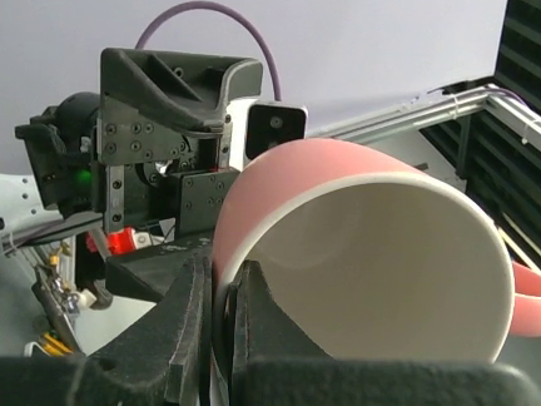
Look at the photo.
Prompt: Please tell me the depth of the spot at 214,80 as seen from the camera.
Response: I'd estimate 27.0cm.

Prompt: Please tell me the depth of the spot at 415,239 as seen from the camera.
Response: I'd estimate 17.0cm.

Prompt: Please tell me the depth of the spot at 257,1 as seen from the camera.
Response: I'd estimate 76.1cm.

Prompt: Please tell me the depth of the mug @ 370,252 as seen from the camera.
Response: I'd estimate 19.3cm.

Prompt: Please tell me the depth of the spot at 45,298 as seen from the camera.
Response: I'd estimate 87.0cm.

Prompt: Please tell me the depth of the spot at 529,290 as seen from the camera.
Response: I'd estimate 17.0cm.

